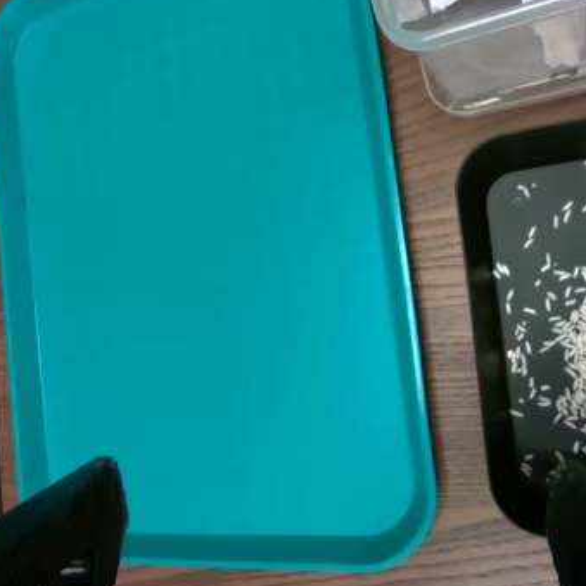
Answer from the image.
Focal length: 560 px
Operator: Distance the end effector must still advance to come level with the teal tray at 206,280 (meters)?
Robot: Around 0.260 meters forward.
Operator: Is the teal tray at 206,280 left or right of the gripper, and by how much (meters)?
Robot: 0.084 meters to the left, more or less.
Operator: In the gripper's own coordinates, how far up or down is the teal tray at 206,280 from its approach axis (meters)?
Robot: It's 0.078 meters down in the gripper's frame.
